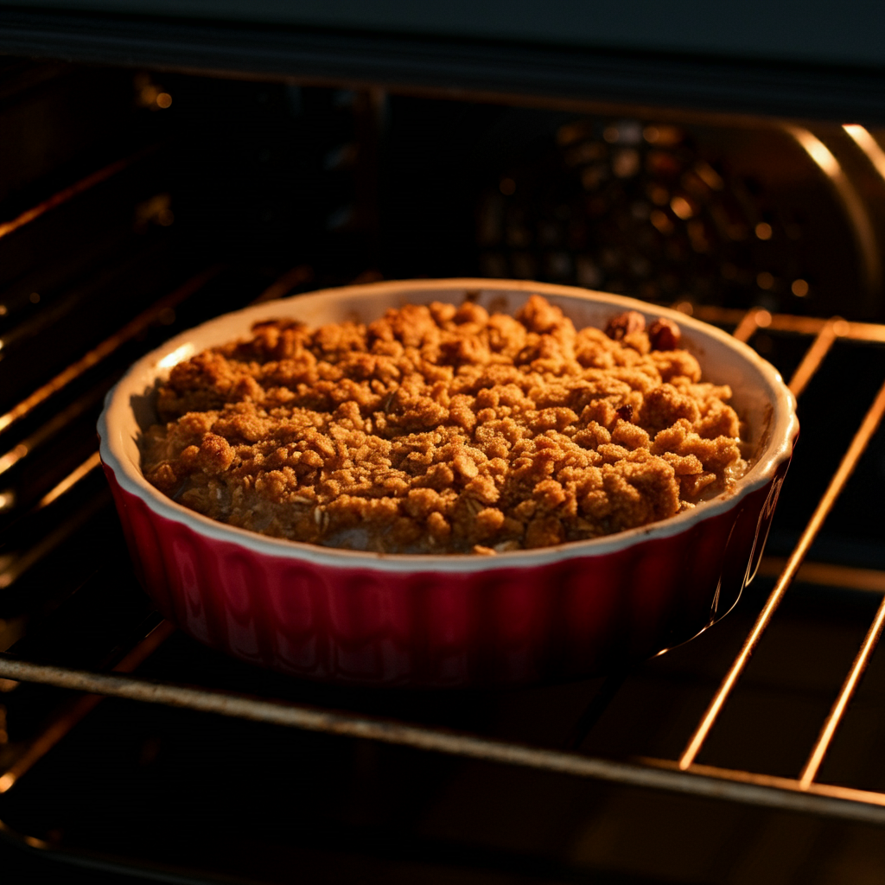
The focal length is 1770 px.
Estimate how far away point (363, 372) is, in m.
0.706
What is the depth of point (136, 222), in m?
0.745
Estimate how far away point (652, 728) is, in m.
0.699
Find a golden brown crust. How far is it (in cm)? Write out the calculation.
Location: (440, 433)
Edges: (148, 433), (736, 429)
Apparent size = sqrt((736 - 148)^2 + (433 - 429)^2) = 588 px
Actual size ≈ 22.0 cm
Depth = focal length * actual size / apparent size = 1770 * 22.0 / 588 = 66.2 cm
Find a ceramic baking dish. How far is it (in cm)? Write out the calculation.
Location: (448, 593)
Edges: (130, 545), (767, 529)
Apparent size = sqrt((767 - 130)^2 + (545 - 529)^2) = 637 px
Actual size ≈ 22.0 cm
Depth = focal length * actual size / apparent size = 1770 * 22.0 / 637 = 61.1 cm
